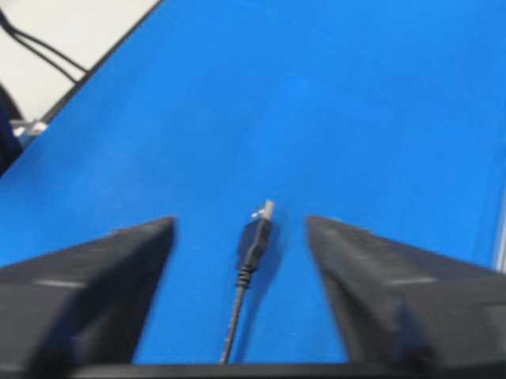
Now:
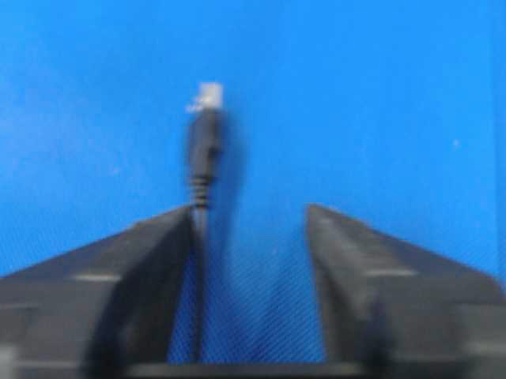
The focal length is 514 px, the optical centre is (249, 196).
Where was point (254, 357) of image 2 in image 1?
out of view
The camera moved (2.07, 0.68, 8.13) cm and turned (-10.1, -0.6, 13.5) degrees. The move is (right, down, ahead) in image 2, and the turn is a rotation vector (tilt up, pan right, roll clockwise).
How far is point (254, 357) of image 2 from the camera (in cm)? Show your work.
In image 1: out of view, so can't triangulate
Estimated depth: about 16.3 cm
